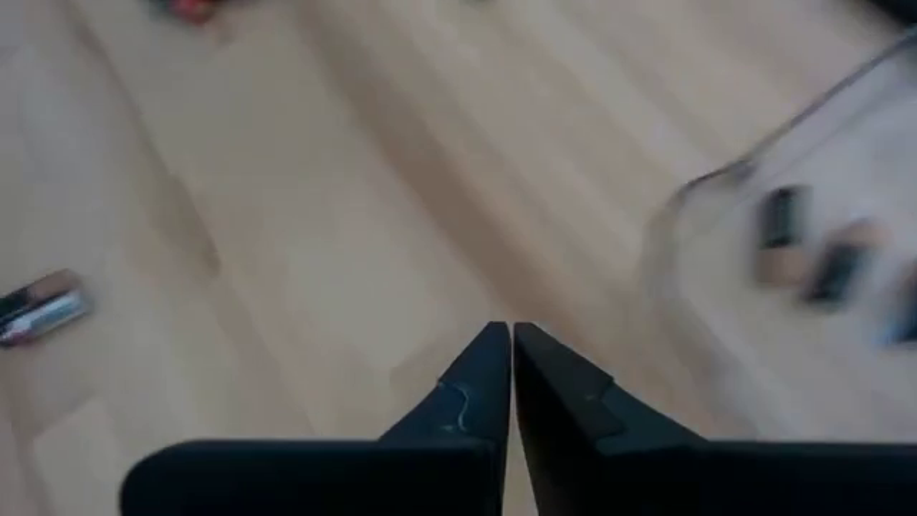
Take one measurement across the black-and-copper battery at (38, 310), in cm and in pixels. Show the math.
Actual span ≈ 2.9 cm
Opposite edges: (26, 285), (48, 330)
Span in the image = √((48 − 26)² + (330 − 285)²) = 50 px
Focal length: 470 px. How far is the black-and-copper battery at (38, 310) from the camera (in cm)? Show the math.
Depth = focal length × actual span ÷ span in the image = 470 × 2.9 ÷ 50 = 27.3 cm
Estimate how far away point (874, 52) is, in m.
0.251
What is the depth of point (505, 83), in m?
0.273
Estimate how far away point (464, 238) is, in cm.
25.1
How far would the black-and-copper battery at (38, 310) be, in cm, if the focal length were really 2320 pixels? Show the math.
Depth = focal length × actual span ÷ span in the image = 2320 × 2.9 ÷ 50 = 134.6 cm
